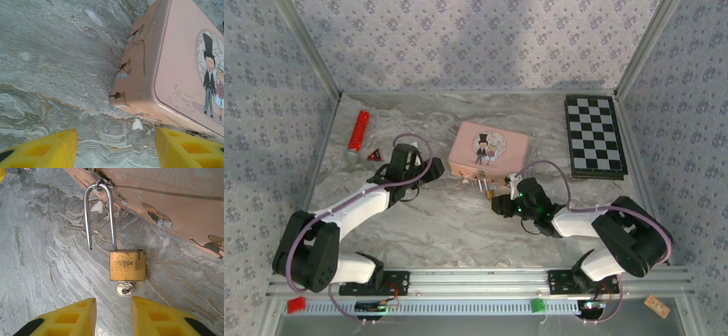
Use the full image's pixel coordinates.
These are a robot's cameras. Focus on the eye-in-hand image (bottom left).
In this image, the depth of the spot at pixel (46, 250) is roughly 0.211 metres.
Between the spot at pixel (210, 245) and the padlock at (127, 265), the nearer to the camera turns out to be the spot at pixel (210, 245).
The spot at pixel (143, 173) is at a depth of 0.065 metres.
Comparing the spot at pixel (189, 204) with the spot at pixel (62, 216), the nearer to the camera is the spot at pixel (189, 204).
